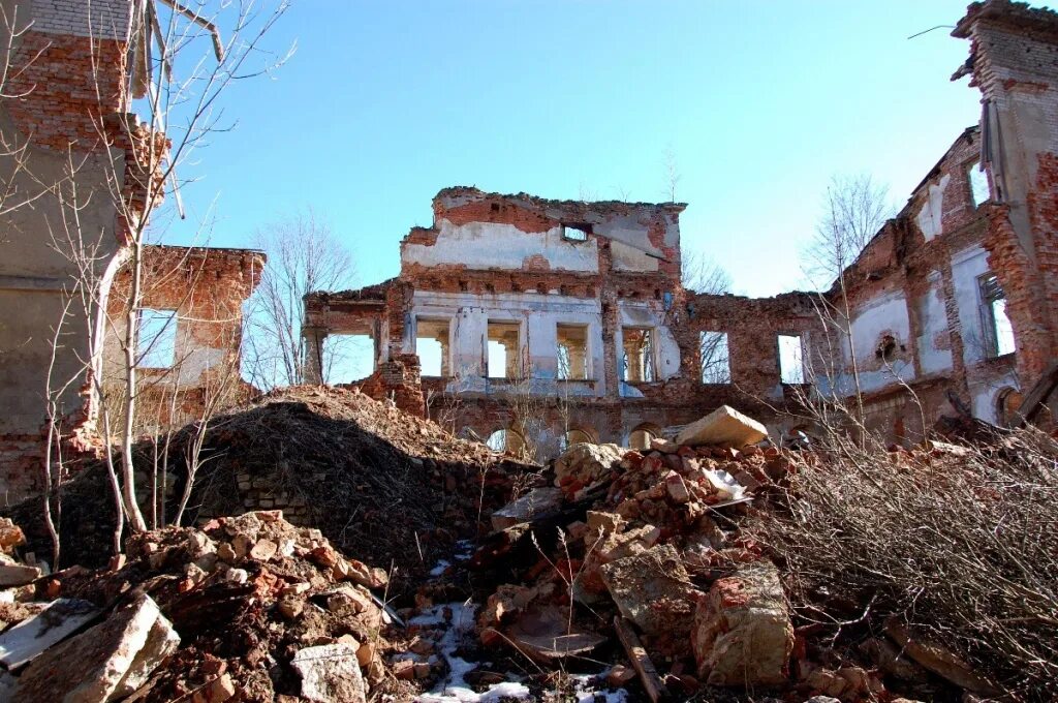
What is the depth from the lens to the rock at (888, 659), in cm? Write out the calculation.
Opposite edges: (867, 639), (916, 682)
Real span across the line of sight ≈ 35.9 cm
Span in pixels = √((916 - 867)² + (682 - 639)²) = 65 px
Focal length ≈ 810 px
Depth = focal length · real span / span in pixels = 810 · 35.9 / 65 = 447.4 cm
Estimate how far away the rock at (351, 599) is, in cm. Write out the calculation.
Opposite edges: (326, 601), (371, 602)
Real span across the line of sight ≈ 28.2 cm
Span in pixels = √((371 - 326)² + (602 - 601)²) = 45 px
Depth = focal length · real span / span in pixels = 810 · 28.2 / 45 = 507.6 cm
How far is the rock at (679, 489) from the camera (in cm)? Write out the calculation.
Opposite edges: (671, 471), (685, 503)
Real span across the line of sight ≈ 27.4 cm
Span in pixels = √((685 - 671)² + (503 - 471)²) = 35 px
Depth = focal length · real span / span in pixels = 810 · 27.4 / 35 = 634.1 cm
